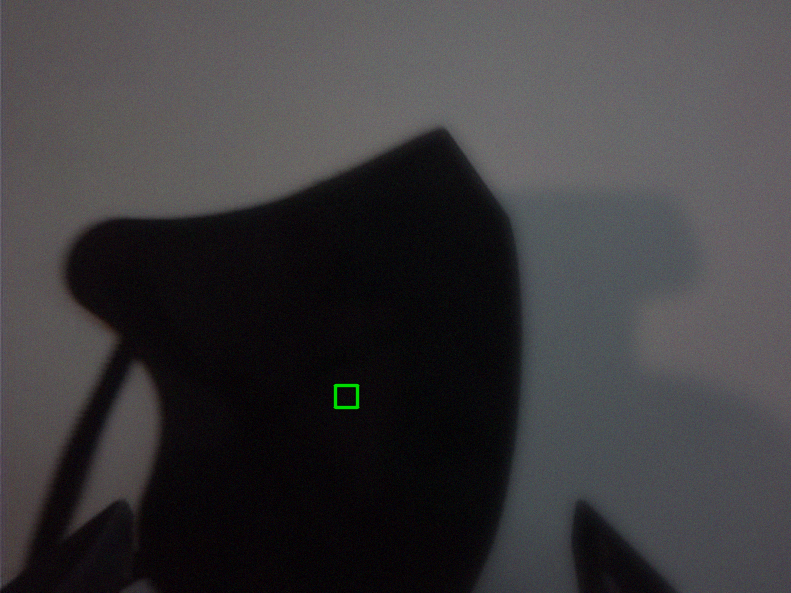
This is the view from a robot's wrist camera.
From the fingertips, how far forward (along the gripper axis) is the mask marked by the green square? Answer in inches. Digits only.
1.6
